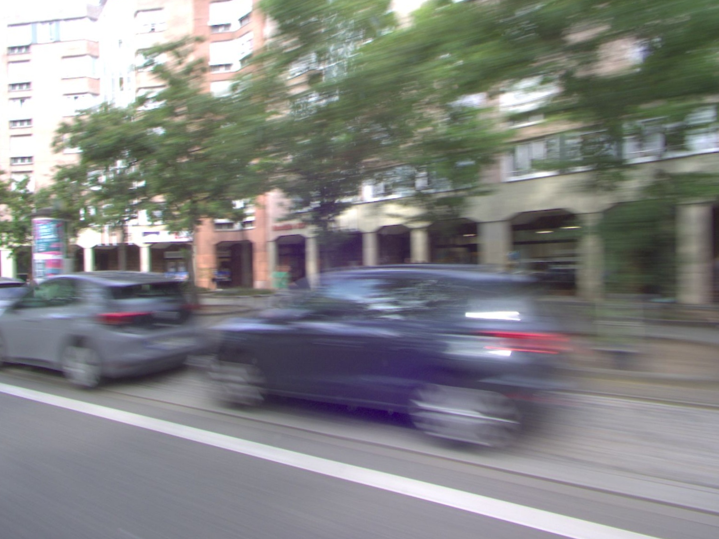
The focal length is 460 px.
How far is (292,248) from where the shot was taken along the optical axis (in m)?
33.2

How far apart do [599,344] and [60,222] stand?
22.0 meters

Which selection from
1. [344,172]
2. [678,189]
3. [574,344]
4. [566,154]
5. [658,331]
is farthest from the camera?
[678,189]

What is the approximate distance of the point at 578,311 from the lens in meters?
14.5

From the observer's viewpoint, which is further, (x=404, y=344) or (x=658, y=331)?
(x=658, y=331)

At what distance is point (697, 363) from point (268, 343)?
20.5 feet

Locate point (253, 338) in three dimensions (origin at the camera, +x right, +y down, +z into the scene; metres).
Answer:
(-1.14, 0.71, 4.94)

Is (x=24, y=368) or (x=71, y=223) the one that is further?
(x=71, y=223)

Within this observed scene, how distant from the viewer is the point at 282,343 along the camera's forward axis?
4.76m

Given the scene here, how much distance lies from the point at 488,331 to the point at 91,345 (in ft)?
16.6

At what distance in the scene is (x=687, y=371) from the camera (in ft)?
20.8

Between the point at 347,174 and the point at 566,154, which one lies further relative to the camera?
the point at 347,174

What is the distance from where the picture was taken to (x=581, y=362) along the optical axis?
6.91m

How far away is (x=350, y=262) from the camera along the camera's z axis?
94.9 feet

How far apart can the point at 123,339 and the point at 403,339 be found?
3.93 meters

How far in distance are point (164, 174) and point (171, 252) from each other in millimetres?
17785

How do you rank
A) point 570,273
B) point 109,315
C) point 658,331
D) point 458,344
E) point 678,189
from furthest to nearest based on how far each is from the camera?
point 570,273
point 678,189
point 658,331
point 109,315
point 458,344

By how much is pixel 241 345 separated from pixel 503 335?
2.75m

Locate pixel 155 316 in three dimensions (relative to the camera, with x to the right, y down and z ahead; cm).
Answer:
(-282, 63, 632)

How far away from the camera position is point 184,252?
29.3m

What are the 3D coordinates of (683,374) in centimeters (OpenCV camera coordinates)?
(427, 133, 622)

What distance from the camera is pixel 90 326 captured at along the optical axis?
5.99 meters

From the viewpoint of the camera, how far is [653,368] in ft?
21.7
